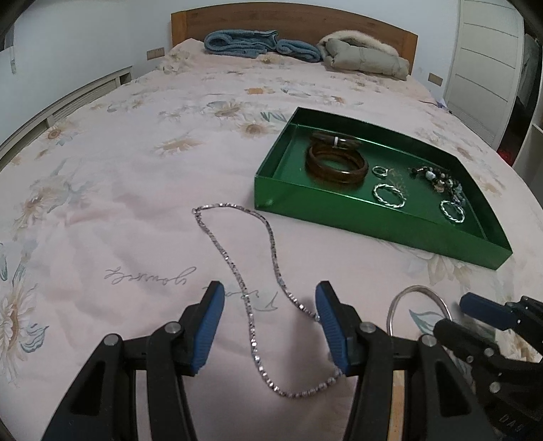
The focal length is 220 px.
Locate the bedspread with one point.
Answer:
(138, 187)

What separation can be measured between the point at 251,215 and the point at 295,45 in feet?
4.288

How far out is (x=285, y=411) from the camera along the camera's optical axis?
85mm

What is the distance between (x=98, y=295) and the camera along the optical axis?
124 mm

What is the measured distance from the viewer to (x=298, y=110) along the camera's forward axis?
31.0 cm

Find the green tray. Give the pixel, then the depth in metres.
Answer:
[380, 223], 0.163 metres

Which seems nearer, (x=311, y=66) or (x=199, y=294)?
(x=199, y=294)

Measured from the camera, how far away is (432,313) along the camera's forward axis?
0.124 metres

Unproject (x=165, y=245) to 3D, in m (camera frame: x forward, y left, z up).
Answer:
(0.160, 0.085, -0.019)

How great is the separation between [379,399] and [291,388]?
74 mm

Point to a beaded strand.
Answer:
(437, 180)

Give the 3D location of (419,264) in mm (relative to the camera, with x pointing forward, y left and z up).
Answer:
(155, -128, -37)

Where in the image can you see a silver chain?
(238,269)

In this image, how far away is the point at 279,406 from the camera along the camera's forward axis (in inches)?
3.45

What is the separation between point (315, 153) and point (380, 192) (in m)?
0.089

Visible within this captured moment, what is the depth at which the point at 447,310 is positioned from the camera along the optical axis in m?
0.125

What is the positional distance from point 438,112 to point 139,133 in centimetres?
113.6

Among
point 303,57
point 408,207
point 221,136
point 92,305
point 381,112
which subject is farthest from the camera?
point 303,57

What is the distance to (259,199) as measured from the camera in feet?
0.597

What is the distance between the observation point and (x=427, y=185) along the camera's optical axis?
245mm

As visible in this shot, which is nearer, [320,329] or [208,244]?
[320,329]
